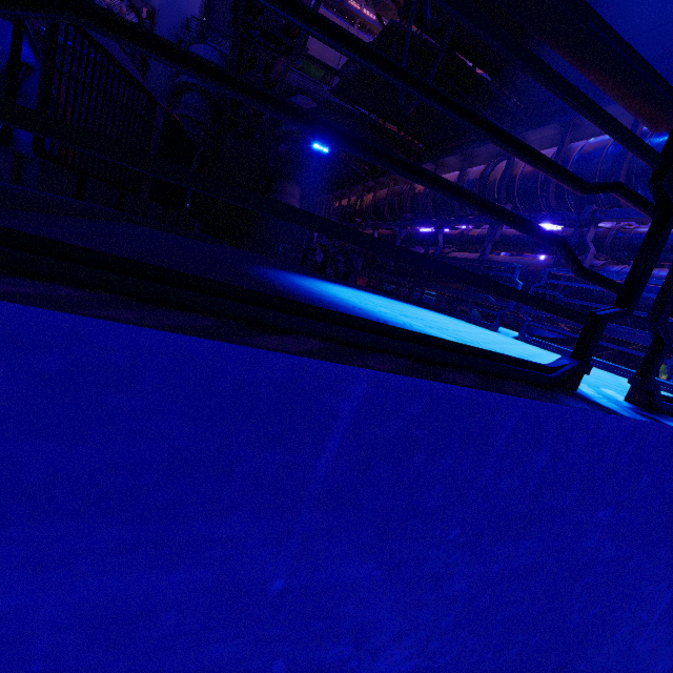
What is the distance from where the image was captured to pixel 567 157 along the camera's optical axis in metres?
7.88

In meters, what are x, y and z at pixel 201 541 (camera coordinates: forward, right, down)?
(0.86, -0.35, 0.53)

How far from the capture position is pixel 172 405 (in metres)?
0.74

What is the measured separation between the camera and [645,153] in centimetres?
139

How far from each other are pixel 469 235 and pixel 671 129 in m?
10.8

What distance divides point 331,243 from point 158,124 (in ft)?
44.0

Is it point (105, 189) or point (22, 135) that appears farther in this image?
point (22, 135)

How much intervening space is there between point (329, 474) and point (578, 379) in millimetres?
1408

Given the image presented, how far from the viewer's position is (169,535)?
830 millimetres

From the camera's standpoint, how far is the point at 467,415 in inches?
41.8

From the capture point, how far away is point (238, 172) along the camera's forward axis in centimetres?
2670

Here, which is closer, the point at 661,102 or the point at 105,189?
the point at 661,102

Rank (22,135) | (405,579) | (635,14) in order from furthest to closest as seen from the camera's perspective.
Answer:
1. (22,135)
2. (635,14)
3. (405,579)

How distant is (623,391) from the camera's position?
7.85ft

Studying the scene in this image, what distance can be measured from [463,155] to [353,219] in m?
9.64

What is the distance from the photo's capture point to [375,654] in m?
1.25

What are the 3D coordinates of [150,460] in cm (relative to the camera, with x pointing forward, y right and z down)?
(76, -42, 28)

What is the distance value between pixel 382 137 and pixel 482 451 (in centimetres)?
1442

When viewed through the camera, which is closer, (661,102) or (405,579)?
(405,579)

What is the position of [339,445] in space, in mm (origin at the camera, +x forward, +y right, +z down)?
(927, 7, 300)

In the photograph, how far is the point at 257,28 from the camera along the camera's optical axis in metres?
12.7

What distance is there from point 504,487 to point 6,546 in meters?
1.41

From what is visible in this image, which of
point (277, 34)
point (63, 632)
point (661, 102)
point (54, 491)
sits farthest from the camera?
point (277, 34)
